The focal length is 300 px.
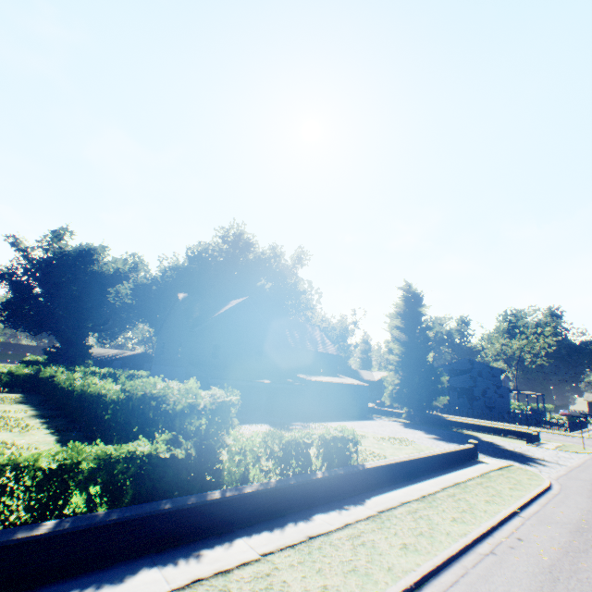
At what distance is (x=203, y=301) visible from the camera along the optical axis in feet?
109

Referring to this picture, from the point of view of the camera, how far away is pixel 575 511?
1016 centimetres

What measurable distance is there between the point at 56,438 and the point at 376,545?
14079 mm

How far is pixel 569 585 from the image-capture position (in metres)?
5.98

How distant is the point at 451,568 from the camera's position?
6.23 metres

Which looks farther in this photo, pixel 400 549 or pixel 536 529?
pixel 536 529

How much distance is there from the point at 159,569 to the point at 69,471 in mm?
2493

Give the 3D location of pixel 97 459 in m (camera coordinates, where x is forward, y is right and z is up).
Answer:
(6.00, -4.02, -3.31)

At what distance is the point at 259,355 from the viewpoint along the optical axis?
3206 cm

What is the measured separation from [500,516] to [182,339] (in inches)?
1043

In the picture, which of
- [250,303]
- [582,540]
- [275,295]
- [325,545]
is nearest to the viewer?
[325,545]

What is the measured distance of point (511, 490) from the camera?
11.4 metres

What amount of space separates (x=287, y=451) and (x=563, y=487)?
12938 millimetres

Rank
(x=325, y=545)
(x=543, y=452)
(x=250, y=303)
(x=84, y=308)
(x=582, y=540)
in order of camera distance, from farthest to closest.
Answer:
(x=84, y=308), (x=250, y=303), (x=543, y=452), (x=582, y=540), (x=325, y=545)

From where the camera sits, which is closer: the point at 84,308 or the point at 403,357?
the point at 403,357

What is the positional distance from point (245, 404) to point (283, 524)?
23.7 meters

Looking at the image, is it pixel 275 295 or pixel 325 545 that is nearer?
pixel 325 545

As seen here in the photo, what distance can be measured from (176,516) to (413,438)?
1985cm

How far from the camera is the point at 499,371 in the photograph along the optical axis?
5497cm

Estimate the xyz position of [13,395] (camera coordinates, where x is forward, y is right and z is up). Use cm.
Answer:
(2505, -2391, -841)

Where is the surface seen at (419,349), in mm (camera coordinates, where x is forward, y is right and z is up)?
(33125, 13819, -5952)

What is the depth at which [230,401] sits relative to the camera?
9227 millimetres

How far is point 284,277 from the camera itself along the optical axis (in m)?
52.8
